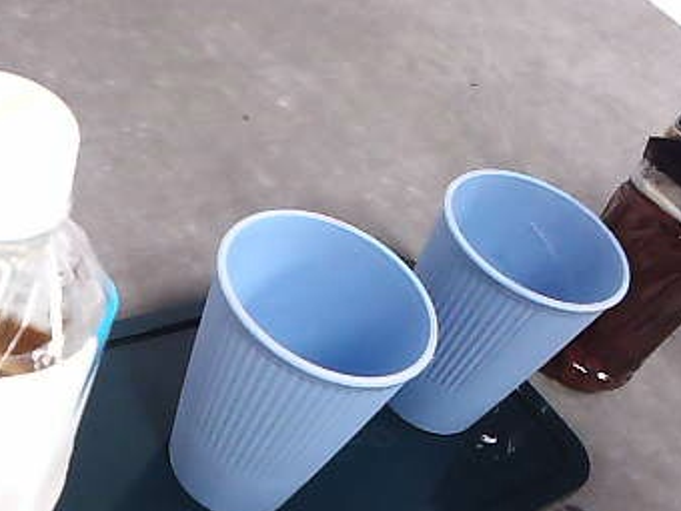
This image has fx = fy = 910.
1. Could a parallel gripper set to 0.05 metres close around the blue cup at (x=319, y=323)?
nope
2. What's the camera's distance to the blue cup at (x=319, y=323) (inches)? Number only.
14.5
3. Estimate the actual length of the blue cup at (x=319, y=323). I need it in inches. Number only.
4.6
